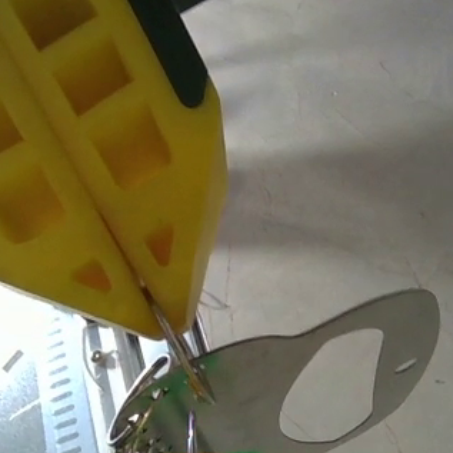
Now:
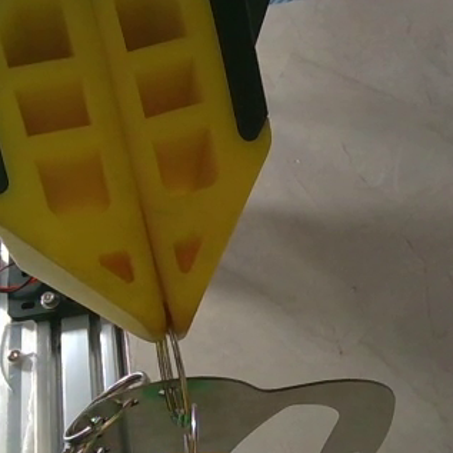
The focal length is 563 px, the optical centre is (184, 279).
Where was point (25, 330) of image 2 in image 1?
[101, 329]
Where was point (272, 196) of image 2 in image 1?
[315, 137]
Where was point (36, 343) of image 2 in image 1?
[114, 340]
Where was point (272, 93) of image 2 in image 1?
[293, 28]
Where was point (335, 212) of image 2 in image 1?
[385, 137]
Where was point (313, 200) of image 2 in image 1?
[360, 131]
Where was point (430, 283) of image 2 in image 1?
out of view
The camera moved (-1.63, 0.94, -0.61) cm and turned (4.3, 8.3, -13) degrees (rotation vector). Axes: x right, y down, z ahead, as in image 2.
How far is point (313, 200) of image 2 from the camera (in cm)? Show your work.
Same point in image 1: (360, 131)
Lens distortion: small
Without the rotation = (360, 131) rotated by (-4.3, -8.3, 13) degrees = (295, 212)
Disparity in x = 295 − 313 = -18 px
Pixels from centre = 295 − 184 = 111 px
Depth = (focal length × move right − pixels from centre × move ahead) / disparity = (563 × (-1.63) − 111 × (-0.61)) / (-18) = (-917.69 − (-67.71)) / (-18) = -849.98 / (-18) = 47.2 cm
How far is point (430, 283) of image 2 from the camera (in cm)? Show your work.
Same point in image 1: out of view, so can't triangulate
Estimated depth ≈ 41.7 cm
